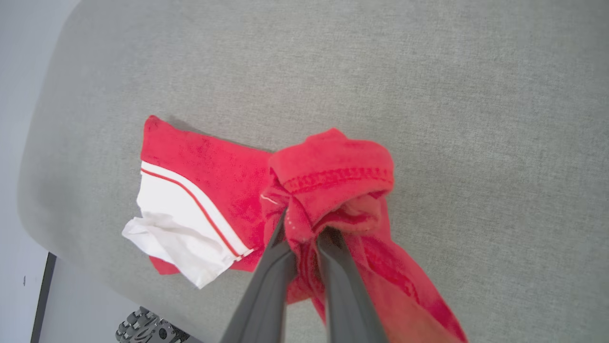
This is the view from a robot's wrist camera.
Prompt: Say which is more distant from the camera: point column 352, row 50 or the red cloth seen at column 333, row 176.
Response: I'd go with point column 352, row 50.

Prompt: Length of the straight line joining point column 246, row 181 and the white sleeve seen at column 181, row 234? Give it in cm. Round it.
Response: The distance is about 8 cm.

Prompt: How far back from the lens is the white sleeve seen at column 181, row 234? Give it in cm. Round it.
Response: Depth: 23 cm.

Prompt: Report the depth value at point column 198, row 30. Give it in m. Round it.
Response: It's 0.30 m away.

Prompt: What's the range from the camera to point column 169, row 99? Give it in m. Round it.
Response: 0.30 m, roughly.

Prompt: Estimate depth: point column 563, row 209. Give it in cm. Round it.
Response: Depth: 17 cm.

